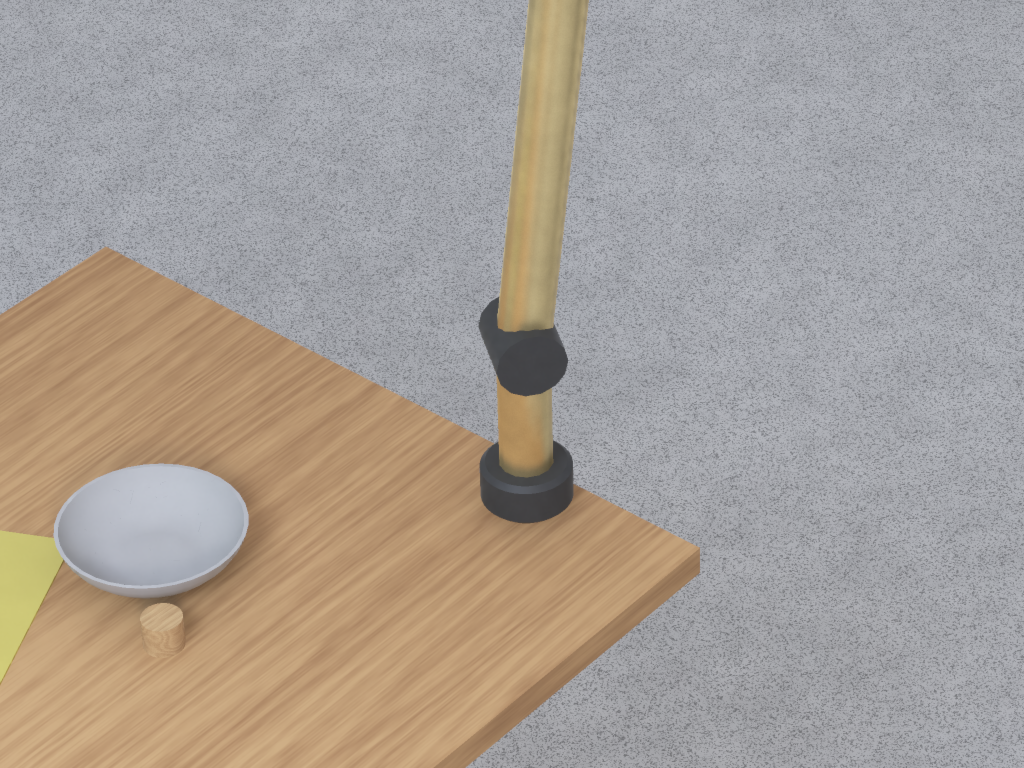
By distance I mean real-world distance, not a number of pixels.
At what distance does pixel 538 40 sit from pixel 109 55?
2.056 m

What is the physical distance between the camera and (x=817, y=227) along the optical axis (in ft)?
13.744

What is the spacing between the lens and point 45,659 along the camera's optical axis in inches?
104.01

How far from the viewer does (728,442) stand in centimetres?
388.8

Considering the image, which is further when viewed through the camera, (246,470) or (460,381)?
(460,381)

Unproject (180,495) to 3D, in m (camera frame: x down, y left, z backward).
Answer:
(0.082, 0.244, -2.756)

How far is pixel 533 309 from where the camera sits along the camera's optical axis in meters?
2.644

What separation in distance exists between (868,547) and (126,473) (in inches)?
46.80

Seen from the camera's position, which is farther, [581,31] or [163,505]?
[163,505]

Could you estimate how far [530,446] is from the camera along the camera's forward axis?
271.8cm

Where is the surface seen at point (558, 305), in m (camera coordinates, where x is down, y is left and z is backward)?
(-0.085, -0.051, -4.084)

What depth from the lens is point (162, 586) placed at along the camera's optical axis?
2.648m

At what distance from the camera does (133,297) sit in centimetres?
298.1

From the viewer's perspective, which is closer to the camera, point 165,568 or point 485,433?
point 165,568

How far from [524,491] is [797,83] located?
5.841 ft

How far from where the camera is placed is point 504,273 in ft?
8.663

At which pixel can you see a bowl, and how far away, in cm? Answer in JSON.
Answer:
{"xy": [151, 529], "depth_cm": 274.6}

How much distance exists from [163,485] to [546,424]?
28.8 cm
